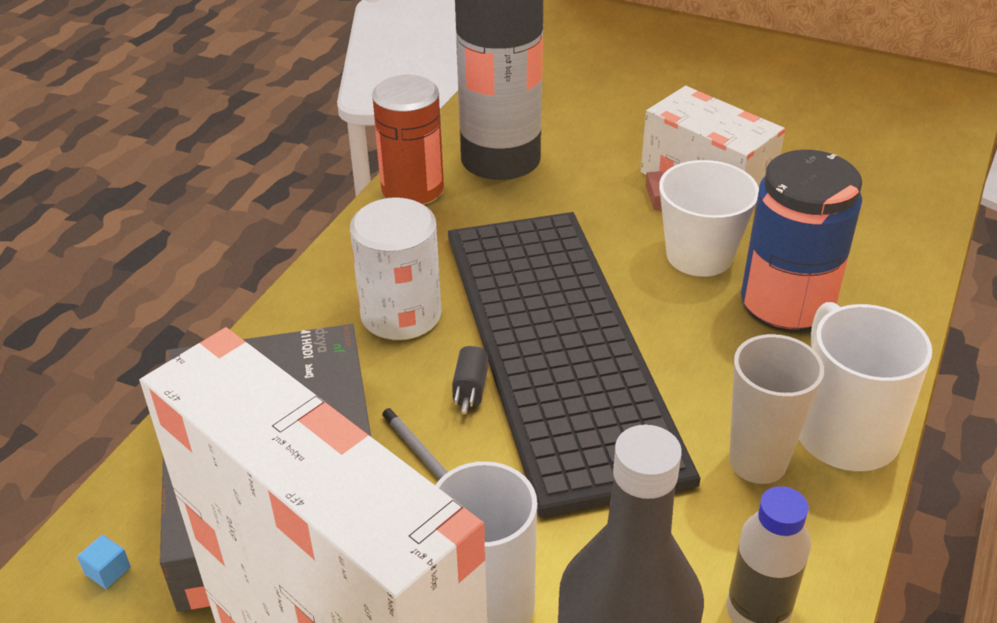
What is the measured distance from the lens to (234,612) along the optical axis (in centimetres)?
65.7

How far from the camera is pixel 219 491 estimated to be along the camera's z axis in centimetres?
56.0

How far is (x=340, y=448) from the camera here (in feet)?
1.717

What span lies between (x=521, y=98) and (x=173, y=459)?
2.144ft

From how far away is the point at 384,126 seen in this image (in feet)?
3.617

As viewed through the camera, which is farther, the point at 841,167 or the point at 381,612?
the point at 841,167

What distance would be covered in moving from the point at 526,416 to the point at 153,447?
1.004ft

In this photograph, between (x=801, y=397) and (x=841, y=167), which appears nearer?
(x=801, y=397)

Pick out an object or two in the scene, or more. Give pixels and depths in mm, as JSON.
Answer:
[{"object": "plug", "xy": [470, 377], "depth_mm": 926}, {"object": "jar", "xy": [801, 237], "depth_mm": 942}]

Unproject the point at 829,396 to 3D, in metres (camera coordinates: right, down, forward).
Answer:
(0.254, 0.065, 0.858)

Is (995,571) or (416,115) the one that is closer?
(416,115)

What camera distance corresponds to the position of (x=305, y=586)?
1.768 feet

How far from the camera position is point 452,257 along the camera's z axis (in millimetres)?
1100

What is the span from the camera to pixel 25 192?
2438 mm

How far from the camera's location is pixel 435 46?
196.2 centimetres

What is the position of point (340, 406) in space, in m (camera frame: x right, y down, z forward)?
(-0.122, 0.074, 0.868)

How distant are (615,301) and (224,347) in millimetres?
516

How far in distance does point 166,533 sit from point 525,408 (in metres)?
0.300
